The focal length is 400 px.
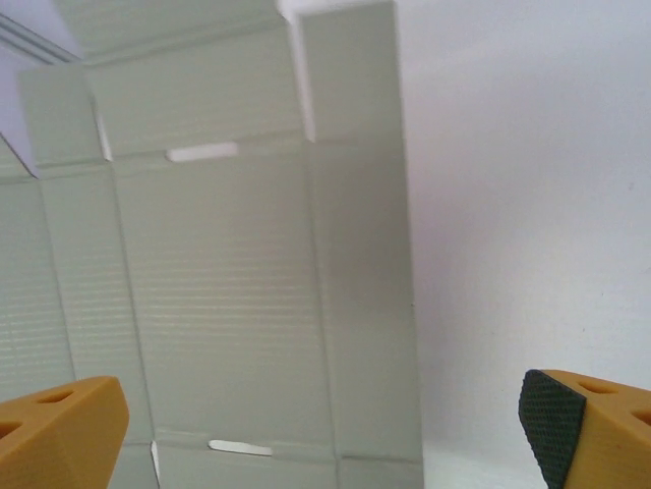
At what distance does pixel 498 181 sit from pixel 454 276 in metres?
0.06

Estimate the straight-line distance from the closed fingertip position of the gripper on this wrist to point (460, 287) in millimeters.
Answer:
159

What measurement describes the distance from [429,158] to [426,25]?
0.361ft

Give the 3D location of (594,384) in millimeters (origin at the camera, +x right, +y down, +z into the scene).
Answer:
(56, 29, 82)

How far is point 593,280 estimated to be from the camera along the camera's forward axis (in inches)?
7.69

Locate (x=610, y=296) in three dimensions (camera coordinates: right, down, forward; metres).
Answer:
(0.136, 0.026, 0.190)

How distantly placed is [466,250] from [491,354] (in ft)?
0.20

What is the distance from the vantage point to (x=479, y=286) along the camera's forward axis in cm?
22.7

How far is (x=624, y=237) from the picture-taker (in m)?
0.19

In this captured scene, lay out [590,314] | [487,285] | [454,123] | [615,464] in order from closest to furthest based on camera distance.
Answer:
[615,464], [590,314], [487,285], [454,123]

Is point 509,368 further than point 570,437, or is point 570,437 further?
point 509,368

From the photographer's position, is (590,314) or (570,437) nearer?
(570,437)

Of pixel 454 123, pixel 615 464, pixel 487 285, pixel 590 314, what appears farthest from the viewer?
pixel 454 123

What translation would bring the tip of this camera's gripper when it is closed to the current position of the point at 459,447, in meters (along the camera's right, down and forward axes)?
(0.070, 0.074, 0.118)

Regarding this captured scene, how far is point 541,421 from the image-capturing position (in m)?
0.09

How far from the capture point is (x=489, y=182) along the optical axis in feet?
0.78

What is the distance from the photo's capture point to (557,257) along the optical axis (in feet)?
0.68

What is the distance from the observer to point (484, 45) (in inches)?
10.37

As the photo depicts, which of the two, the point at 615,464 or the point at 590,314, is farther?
the point at 590,314

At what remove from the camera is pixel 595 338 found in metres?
0.19

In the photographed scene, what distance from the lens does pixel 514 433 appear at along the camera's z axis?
7.81 inches

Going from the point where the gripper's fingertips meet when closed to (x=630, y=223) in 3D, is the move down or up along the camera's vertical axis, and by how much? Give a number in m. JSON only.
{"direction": "up", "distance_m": 0.046}

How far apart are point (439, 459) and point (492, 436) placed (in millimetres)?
33

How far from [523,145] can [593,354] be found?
0.393ft

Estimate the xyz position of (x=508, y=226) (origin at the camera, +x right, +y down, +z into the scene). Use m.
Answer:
(0.103, -0.010, 0.226)

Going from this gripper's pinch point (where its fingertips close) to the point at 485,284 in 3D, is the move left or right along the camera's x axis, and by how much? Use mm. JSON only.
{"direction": "right", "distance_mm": 89}

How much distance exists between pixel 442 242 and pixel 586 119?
102 millimetres
